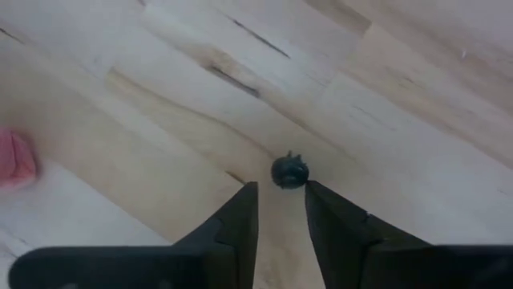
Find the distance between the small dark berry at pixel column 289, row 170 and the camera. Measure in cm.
11.0 cm.
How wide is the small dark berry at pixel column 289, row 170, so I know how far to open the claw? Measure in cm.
1.6 cm.
